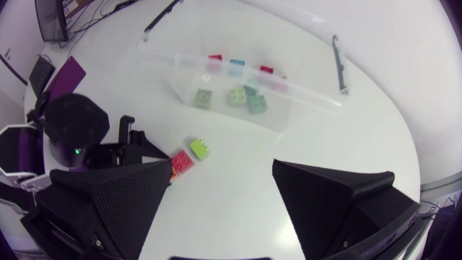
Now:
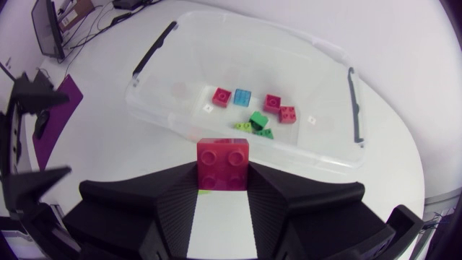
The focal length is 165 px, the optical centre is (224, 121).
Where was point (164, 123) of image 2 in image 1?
[170, 63]
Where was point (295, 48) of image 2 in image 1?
[284, 21]
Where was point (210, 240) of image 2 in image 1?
[205, 203]
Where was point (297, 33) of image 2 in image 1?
[285, 8]
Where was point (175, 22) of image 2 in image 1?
out of view
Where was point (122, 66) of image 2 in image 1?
[125, 44]
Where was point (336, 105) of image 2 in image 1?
[323, 70]
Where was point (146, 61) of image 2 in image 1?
[157, 22]
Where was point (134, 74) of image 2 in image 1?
[146, 30]
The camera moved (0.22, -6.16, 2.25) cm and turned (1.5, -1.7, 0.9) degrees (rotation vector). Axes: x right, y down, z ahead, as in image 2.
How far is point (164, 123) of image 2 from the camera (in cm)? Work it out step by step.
Same point in image 1: (170, 63)
Lens distortion: too large to triangulate
Depth ≈ 15.3 cm
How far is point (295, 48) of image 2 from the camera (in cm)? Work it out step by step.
Same point in image 1: (284, 21)
Lens distortion: too large to triangulate
Depth ≈ 22.2 cm
